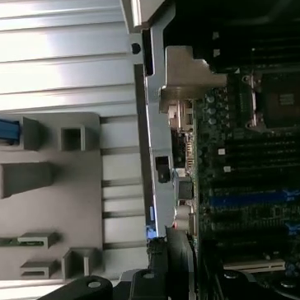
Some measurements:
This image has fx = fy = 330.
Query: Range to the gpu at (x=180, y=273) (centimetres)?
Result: 13.0 centimetres
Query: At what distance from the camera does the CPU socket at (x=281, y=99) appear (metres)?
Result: 0.384 metres
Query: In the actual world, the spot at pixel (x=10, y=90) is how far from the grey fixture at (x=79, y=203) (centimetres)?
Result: 16.8 centimetres
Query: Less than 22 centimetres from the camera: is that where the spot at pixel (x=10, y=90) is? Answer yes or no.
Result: no
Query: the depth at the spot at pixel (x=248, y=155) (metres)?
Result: 0.383 metres
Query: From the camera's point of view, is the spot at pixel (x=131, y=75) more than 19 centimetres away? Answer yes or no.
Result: yes
